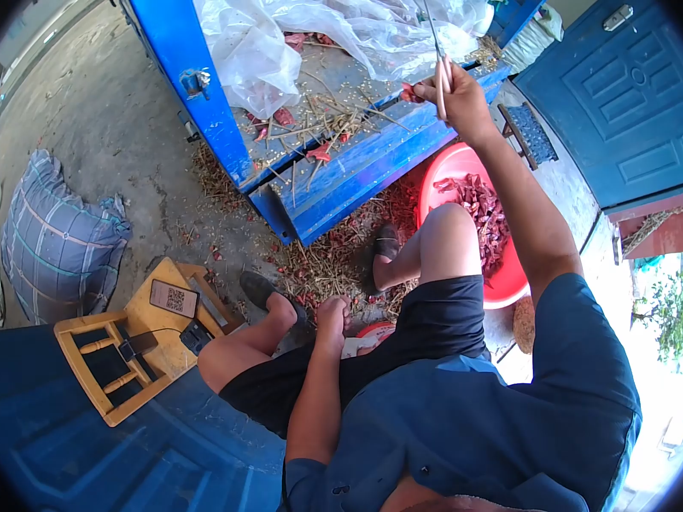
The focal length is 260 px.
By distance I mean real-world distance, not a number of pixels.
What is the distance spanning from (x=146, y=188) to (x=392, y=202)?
3.552 ft

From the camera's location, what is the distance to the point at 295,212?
484mm

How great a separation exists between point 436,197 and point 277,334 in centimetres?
82.3

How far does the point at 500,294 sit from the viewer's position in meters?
0.955

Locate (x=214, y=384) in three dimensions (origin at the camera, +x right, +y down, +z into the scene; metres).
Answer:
(-0.250, 0.255, 0.428)

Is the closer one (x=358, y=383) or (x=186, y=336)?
(x=358, y=383)

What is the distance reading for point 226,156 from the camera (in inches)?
11.56

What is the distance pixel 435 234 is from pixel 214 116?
0.474m

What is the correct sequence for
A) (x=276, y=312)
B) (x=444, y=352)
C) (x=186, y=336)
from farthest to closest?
(x=276, y=312), (x=186, y=336), (x=444, y=352)

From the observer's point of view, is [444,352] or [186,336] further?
[186,336]

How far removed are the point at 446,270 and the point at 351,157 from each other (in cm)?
29.2

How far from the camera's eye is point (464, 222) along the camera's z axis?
0.519 meters

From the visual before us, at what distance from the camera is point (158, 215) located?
0.903 meters

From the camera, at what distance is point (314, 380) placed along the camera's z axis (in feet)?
1.469

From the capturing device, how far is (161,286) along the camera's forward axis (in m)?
0.598

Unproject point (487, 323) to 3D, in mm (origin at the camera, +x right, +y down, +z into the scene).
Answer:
(708, 327, 1097)

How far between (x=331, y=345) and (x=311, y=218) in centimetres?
26.9

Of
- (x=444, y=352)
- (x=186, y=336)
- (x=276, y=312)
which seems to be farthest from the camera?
(x=276, y=312)

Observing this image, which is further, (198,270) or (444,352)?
(198,270)

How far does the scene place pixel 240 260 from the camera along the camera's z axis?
938mm

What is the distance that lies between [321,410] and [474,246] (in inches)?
18.00

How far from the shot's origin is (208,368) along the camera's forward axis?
44.7 cm

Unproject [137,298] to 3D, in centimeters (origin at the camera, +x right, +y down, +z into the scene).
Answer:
(-60.3, 12.7, 59.5)
